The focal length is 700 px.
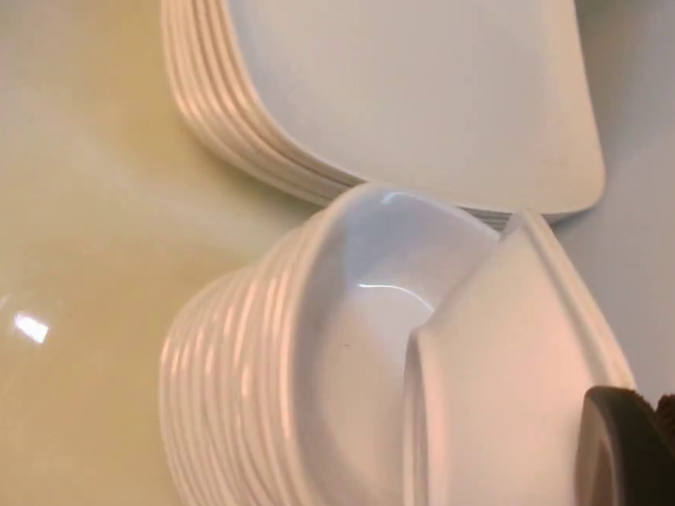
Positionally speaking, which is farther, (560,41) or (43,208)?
(560,41)

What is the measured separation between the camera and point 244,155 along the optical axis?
0.287 metres

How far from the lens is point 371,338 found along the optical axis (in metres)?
0.243

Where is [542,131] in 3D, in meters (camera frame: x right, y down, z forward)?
(0.112, -0.067, 0.380)

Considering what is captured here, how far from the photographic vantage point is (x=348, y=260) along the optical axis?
0.776 ft

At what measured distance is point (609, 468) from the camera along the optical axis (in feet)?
0.314

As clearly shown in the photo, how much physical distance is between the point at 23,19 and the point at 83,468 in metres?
0.183

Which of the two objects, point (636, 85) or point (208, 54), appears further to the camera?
point (636, 85)

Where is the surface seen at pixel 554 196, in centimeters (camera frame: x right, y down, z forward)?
(11.4, -3.0, 36.3)

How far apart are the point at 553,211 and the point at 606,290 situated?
54mm

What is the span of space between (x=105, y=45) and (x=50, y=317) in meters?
0.122

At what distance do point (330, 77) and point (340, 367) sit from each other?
0.141 metres

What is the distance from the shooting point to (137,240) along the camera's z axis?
308 millimetres

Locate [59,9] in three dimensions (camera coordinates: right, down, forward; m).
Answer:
(-0.118, -0.104, 0.311)

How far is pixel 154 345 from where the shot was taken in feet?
0.986

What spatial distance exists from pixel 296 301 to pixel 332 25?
162mm

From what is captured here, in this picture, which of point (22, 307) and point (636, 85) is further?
point (636, 85)

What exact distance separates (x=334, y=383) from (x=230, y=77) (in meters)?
0.119

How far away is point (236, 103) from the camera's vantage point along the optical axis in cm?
26.7

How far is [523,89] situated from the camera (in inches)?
15.17

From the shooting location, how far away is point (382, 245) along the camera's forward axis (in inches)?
9.68
